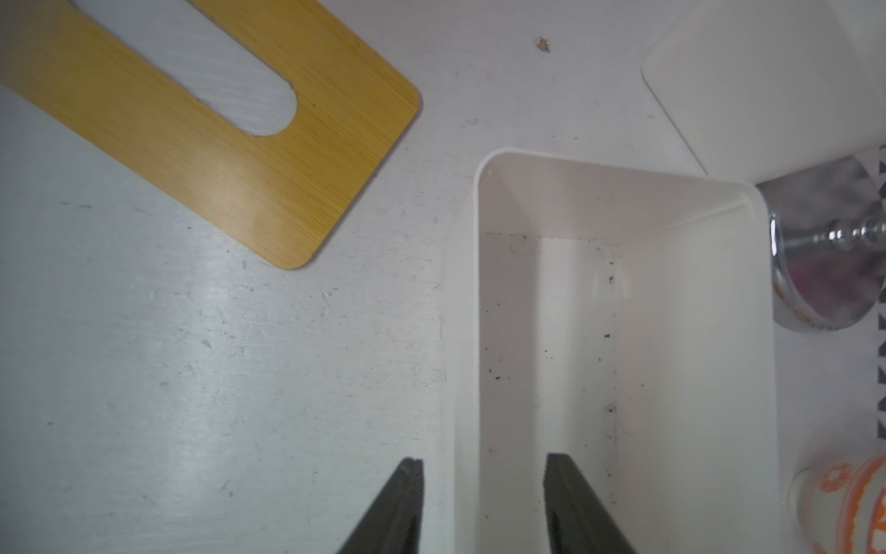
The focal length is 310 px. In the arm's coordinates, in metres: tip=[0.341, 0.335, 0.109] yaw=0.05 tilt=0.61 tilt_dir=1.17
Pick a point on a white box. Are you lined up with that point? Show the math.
White box: at (607, 310)
Going straight down, the gripper lands at: (418, 390)
Offset right in the picture ~ 0.130 m
Offset up in the picture ~ 0.047 m
Picture right, in the arm's axes = (cos(yaw), sin(yaw)) = (cos(0.05), sin(0.05)) = (0.999, 0.050)
Picture up, in the arm's axes = (-sin(yaw), cos(yaw)) = (-0.050, 0.999)
Move = offset right * picture right + offset up * picture up = 0.130 * (0.999, 0.050) + 0.047 * (-0.050, 0.999) = (0.128, 0.053) m
Goal = tip + move = (0.341, 0.335) + (0.128, 0.053) = (0.469, 0.388) m
Distance to move = sqrt(0.128**2 + 0.053**2) = 0.139 m
Lined up (within 0.02 m)? 0.139 >= 0.02, so no
